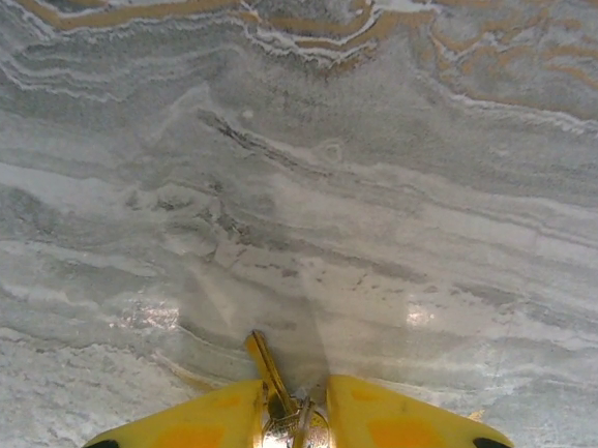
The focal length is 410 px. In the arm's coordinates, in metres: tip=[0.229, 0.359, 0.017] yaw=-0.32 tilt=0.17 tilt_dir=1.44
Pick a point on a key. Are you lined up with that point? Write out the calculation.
Key: pixel (268, 366)
Where the gripper would land: (297, 397)
Gap right in the image ≈ -0.006 m
Gap up in the image ≈ 0.009 m
Image right, in the arm's axes = (cos(yaw), sin(yaw)) = (cos(-0.32), sin(-0.32)) = (0.949, -0.315)
Image up, in the arm's axes = (-sin(yaw), cos(yaw)) = (0.315, 0.949)
Move = gap right × image right + gap up × image up = -0.006 × (0.949, -0.315) + 0.009 × (0.315, 0.949) = (-0.003, 0.010) m
Target = tip + move = (0.229, 0.359) + (-0.003, 0.010) = (0.226, 0.369) m
Distance to move = √((-0.003)² + 0.010²) = 0.010 m
Lined up (within 0.02 m)? 0.010 < 0.02, so yes
